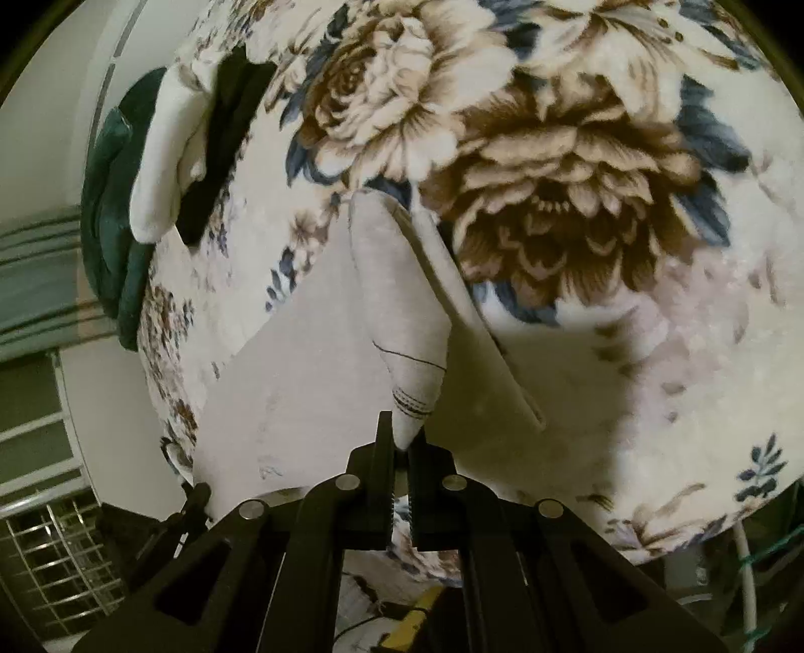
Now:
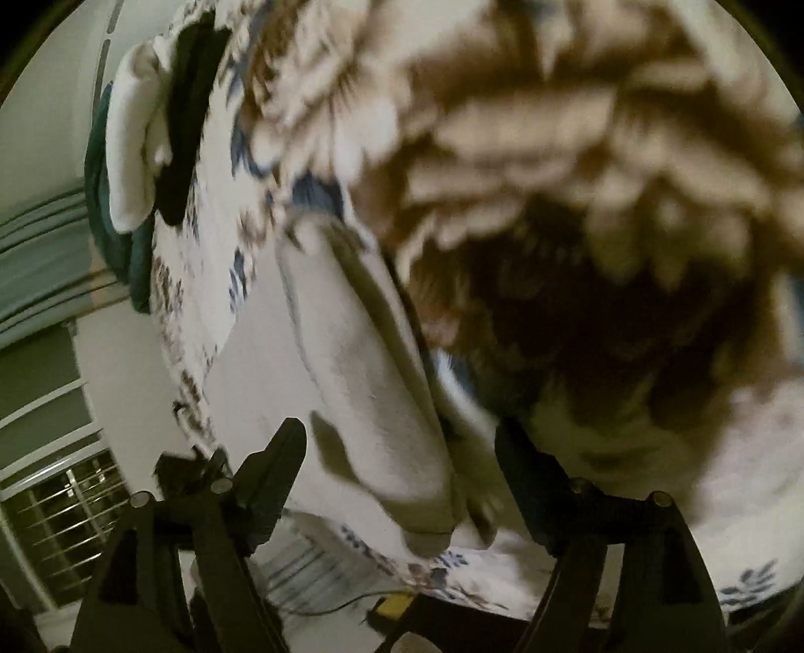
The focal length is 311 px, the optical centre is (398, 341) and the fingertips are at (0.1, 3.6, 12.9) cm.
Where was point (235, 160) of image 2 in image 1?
[292, 172]
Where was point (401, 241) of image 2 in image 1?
[458, 214]
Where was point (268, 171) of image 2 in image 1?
[335, 177]
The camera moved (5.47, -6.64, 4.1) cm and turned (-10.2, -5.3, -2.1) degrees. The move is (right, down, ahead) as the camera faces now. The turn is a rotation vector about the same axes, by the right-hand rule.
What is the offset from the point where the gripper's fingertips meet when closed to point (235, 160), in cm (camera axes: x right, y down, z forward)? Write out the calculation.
In image 1: (292, 172)
Lens distortion: too large to triangulate
Estimated depth ≈ 19.0 cm
Right of the camera ≈ -13.0 cm
Down from the camera ≈ -14.3 cm
Offset = (right, down, depth) − fingertips = (-13.0, -14.3, 19.0) − (0.1, 3.6, 12.9) = (-13.1, -17.9, 6.1) cm
If I closed now, would that point be between the fingertips? no
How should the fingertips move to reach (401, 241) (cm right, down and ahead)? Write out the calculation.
In image 1: (458, 214)
Lens distortion: too large to triangulate
Estimated depth ≈ 11.2 cm
Right of the camera = (x − centre x) × depth / focal length = (401 − 398) × 11.2 / 311 = 0.1 cm
Down from the camera = (y − centre y) × depth / focal length = (241 − 341) × 11.2 / 311 = -3.6 cm
Offset = (right, down, depth) − fingertips = (0.1, -3.6, 11.2) − (0.1, 3.6, 12.9) = (0.0, -7.2, -1.7) cm
If I closed now, would that point be between the fingertips? no
